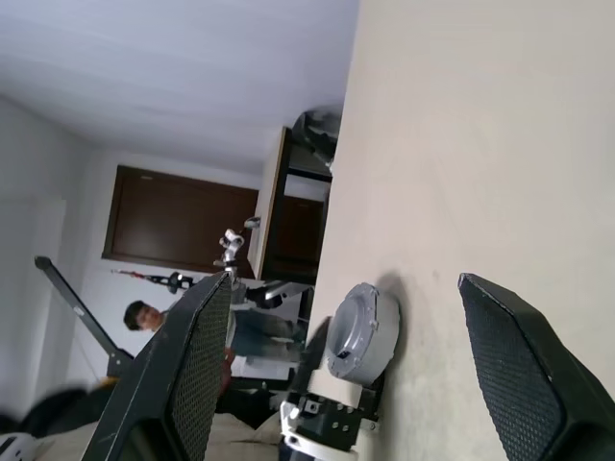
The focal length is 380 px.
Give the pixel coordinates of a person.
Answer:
[145,318]

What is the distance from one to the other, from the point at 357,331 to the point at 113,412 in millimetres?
291

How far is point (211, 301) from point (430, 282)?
0.254 meters

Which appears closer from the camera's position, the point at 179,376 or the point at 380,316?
the point at 179,376

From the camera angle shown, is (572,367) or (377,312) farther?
(377,312)

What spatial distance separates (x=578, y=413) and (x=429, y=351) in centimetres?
24.4

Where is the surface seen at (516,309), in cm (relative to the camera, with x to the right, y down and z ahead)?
(4.5, 1.7, 8.0)

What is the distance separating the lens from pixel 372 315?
326 millimetres

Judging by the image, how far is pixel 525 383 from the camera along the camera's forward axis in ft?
0.239

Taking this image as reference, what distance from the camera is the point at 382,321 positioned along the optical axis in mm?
325

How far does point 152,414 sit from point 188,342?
15mm

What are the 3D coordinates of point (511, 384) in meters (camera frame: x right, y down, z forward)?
(0.044, 0.033, 0.078)

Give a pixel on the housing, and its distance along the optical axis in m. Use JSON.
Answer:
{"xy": [362, 329], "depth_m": 0.330}

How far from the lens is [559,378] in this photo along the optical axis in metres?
0.066

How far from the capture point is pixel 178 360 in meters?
0.069

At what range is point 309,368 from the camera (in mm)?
348

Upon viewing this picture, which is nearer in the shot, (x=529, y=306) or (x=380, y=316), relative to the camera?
(x=529, y=306)

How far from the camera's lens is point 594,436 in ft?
0.201

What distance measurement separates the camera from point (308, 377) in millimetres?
342
